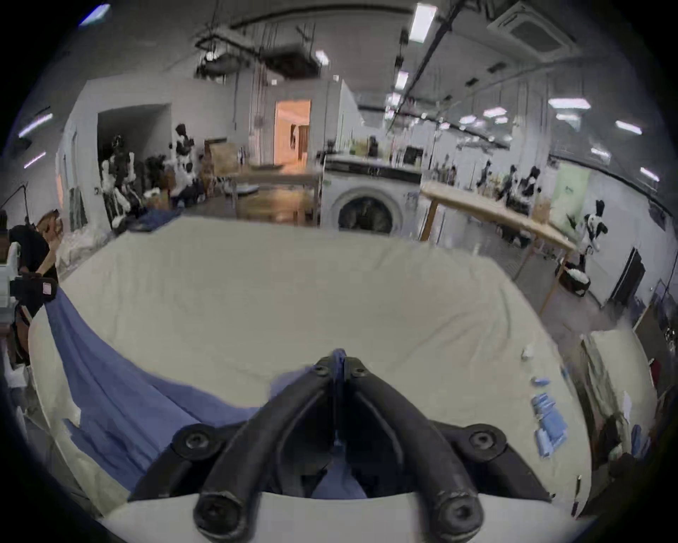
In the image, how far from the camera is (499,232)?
3027 mm

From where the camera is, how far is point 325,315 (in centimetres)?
43.0

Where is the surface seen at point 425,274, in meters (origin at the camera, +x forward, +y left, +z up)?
(0.595, -0.272, -0.010)

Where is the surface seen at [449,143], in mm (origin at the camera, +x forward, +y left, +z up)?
(5589, -3997, 4638)

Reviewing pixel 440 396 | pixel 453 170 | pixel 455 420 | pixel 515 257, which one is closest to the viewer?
pixel 455 420

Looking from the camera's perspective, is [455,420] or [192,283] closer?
[455,420]

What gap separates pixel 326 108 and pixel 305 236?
5.850 meters

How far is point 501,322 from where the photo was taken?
43.4cm

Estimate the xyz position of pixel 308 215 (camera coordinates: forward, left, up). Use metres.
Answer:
(1.513, 0.240, 0.440)

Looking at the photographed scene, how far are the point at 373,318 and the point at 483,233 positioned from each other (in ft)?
12.423

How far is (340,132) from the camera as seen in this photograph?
5202 mm

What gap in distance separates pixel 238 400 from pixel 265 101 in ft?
23.195

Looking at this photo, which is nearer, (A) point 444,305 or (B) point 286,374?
(B) point 286,374

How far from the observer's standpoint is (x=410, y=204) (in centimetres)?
110.9

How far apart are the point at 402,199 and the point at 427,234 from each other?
0.301 metres

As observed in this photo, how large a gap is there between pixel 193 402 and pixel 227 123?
659.8 centimetres

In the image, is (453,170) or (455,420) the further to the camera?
(453,170)

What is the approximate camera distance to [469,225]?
3312 mm

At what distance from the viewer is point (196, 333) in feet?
1.115

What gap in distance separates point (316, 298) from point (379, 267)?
23.9cm

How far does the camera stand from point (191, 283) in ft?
1.515

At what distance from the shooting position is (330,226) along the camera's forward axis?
1.288 metres

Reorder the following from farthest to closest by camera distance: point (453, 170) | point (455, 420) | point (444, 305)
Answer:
1. point (453, 170)
2. point (444, 305)
3. point (455, 420)
